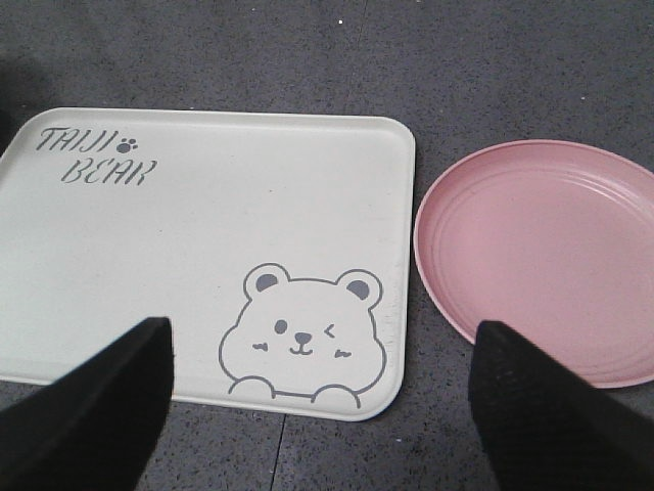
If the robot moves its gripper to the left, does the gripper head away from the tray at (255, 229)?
No
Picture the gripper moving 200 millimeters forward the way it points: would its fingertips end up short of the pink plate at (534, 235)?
Yes
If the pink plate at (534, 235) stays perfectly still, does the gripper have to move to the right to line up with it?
Yes
